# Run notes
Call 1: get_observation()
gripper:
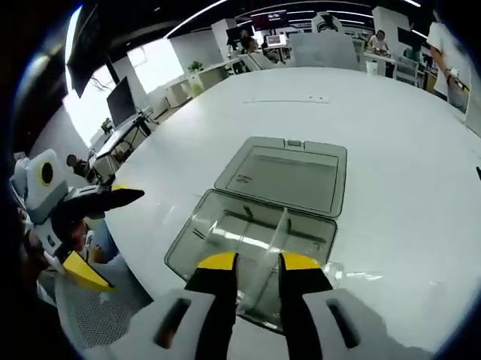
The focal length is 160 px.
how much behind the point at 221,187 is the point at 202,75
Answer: Around 278.9cm
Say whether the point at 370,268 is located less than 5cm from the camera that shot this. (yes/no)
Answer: No
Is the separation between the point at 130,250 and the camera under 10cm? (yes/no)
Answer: No
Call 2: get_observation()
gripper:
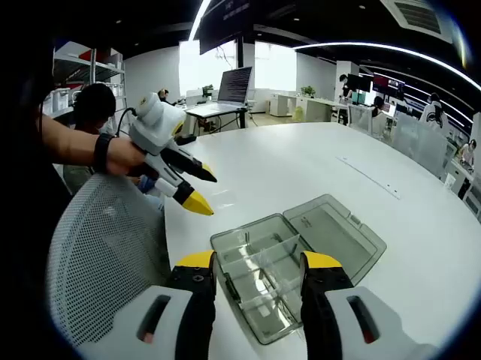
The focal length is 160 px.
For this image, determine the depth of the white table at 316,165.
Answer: Around 47.8cm
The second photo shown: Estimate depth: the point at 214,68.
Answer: Around 350.7cm
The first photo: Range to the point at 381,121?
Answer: Around 27.2cm
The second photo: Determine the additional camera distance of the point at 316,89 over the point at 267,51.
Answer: Around 115.8cm
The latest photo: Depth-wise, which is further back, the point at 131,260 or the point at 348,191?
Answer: The point at 348,191
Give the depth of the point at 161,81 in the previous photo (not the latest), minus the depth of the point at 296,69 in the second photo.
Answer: -108.3cm
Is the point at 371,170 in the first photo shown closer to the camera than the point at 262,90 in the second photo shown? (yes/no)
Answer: Yes
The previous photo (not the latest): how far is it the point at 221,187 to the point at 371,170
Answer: Around 23.7cm
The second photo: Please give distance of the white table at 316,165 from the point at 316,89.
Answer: Around 608.2cm
